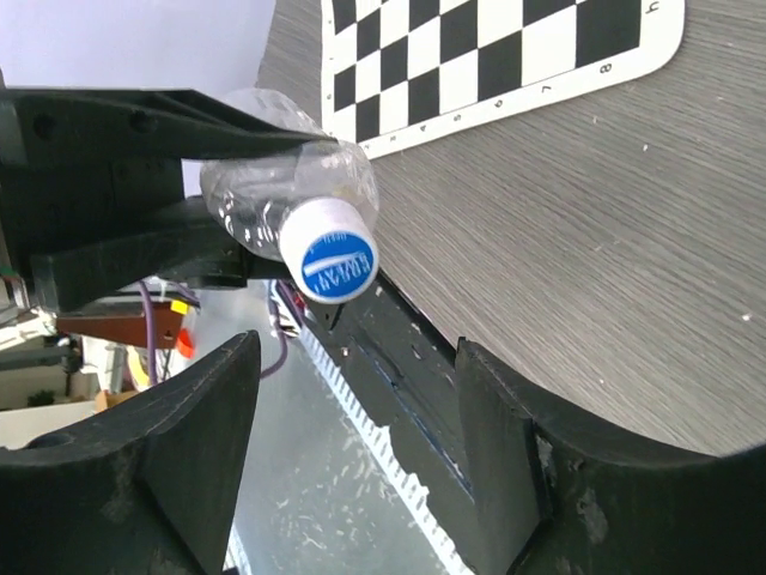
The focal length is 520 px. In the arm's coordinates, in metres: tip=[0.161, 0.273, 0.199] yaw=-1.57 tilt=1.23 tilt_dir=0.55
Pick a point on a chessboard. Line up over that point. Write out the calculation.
Chessboard: at (438, 66)
Where the gripper would land: (665, 336)
Offset right in the image ≈ -0.151 m
Offset up in the image ≈ 0.194 m
Image right, in the arm's axes = (cos(yaw), sin(yaw)) = (cos(-1.57), sin(-1.57)) = (0.001, -1.000)
Image up, in the arm's axes = (-sin(yaw), cos(yaw)) = (1.000, 0.001)
Move = offset right × image right + offset up × image up = -0.151 × (0.001, -1.000) + 0.194 × (1.000, 0.001) = (0.194, 0.151) m
Target = tip + move = (0.161, 0.273) + (0.194, 0.151) = (0.355, 0.424) m
Distance to move = √(0.194² + 0.151²) = 0.246 m
Lined up before the move (within 0.02 m)? 0.246 ≥ 0.02, so no
